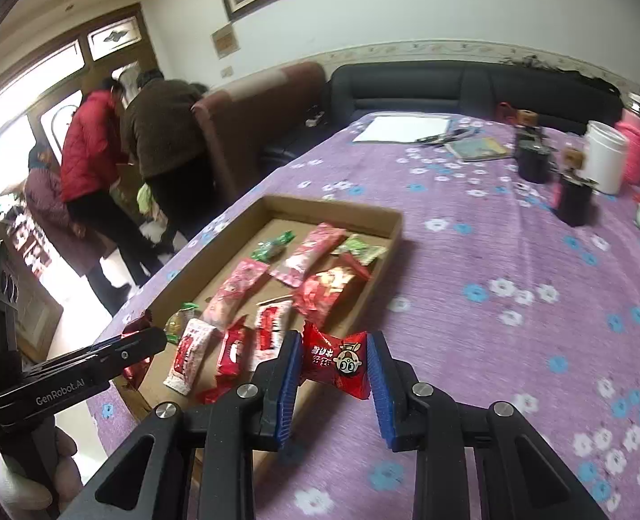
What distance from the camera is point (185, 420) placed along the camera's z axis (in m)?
0.066

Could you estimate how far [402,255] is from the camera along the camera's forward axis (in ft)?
0.894

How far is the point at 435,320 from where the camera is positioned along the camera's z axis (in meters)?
0.210

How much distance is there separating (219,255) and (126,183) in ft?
9.816

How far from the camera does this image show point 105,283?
1405 millimetres

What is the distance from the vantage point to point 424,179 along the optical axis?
371 mm

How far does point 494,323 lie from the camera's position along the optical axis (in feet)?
0.624

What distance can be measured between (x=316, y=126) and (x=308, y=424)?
1527 millimetres

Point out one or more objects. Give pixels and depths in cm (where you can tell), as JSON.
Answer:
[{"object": "white jar", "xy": [606, 162]}, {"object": "shallow cardboard tray", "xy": [392, 245], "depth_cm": 23.6}, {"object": "dark sofa", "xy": [458, 88], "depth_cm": 104.0}, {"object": "booklet", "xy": [477, 149], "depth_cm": 40.3}, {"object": "pink bottle", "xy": [635, 149]}, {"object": "brown armchair", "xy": [252, 110], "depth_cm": 123.8}]

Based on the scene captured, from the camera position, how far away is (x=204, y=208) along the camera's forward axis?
4.383 ft

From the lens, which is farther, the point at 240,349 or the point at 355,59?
the point at 355,59

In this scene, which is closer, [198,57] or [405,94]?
[405,94]

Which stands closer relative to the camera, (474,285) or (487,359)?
(487,359)

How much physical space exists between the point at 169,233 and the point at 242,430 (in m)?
2.055

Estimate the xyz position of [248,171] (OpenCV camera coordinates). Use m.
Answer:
(-0.376, -0.464, 1.369)

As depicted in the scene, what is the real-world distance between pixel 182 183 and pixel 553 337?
1.391m

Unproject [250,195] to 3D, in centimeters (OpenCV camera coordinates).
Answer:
(-11.5, -10.6, 43.6)

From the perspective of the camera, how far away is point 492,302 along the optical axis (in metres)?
0.205
